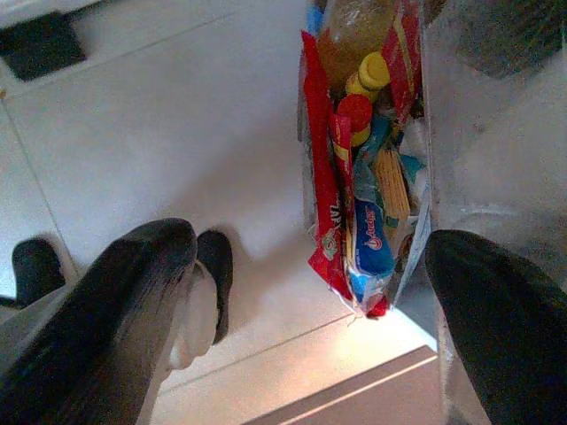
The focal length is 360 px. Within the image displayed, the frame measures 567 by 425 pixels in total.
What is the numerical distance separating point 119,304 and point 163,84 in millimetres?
636

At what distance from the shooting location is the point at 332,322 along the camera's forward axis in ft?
2.144

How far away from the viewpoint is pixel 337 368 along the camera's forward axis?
665 millimetres

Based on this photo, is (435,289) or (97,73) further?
(97,73)

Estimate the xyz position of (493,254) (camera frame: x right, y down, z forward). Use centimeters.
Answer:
(4.6, 1.0, 7.8)

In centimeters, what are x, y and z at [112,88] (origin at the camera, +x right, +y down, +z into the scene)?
(-29.7, -20.8, 61.9)

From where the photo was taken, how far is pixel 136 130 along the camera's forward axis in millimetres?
617

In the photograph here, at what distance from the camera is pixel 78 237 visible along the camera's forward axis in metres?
0.623

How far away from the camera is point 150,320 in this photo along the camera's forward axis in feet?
0.241

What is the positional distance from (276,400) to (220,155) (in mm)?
462

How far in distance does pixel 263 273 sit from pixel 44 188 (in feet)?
1.322

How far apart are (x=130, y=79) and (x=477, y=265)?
667mm

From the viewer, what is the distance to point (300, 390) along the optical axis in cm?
66.5

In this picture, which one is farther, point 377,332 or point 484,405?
point 377,332

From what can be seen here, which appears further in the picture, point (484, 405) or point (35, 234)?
point (35, 234)

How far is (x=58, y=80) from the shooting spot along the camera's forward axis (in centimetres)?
61.3

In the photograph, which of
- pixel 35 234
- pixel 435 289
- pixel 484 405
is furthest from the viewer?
pixel 35 234

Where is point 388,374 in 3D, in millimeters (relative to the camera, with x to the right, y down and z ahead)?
(195, 311, 668)

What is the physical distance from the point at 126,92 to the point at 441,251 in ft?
2.134

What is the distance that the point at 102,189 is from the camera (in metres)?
0.618

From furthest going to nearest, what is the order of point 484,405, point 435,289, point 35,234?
point 35,234, point 435,289, point 484,405

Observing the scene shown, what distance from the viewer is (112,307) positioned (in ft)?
0.197
